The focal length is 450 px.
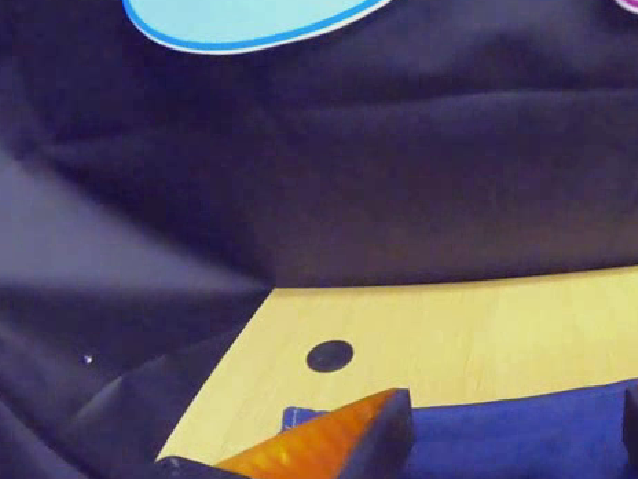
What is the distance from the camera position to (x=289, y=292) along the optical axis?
60.9 cm

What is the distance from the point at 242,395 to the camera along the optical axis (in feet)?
1.511

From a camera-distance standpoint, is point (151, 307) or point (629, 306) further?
point (151, 307)

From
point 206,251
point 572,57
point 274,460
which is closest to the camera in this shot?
point 274,460

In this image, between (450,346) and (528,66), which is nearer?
(528,66)

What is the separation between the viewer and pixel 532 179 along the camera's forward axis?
1.261ft

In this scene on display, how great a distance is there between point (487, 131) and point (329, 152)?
0.517 feet

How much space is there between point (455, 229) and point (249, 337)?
29.8 centimetres

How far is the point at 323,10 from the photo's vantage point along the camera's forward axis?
0.324 metres

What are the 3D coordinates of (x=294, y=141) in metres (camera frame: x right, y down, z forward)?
(-0.028, -0.108, 0.436)

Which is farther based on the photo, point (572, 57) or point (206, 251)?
point (206, 251)

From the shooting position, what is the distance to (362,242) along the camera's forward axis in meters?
0.509

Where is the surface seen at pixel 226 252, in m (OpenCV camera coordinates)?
(-0.127, 0.021, 0.585)

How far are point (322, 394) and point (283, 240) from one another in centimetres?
20.8

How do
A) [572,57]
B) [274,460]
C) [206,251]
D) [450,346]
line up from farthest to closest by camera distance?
[206,251] → [450,346] → [572,57] → [274,460]

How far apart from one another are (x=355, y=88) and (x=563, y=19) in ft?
0.633

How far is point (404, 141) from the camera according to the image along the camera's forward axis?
400 mm

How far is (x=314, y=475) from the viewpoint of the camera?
0.100m

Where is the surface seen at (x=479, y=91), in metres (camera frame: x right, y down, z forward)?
(0.132, -0.146, 0.342)

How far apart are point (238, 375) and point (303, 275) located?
168 mm

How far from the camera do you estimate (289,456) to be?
4.38 inches

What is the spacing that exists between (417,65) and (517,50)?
0.287ft

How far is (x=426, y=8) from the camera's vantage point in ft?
1.003
